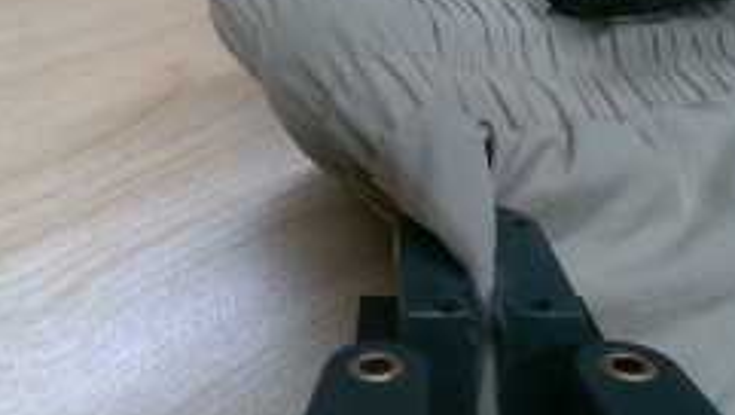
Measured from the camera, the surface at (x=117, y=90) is 16.3 centimetres away.
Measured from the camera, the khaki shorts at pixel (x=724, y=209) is 15.7 centimetres away.
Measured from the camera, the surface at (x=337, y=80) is 11.0 centimetres away.
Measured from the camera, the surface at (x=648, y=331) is 13.2 centimetres away.
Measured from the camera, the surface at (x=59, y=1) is 17.6 centimetres away.
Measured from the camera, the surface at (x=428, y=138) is 10.1 centimetres away.
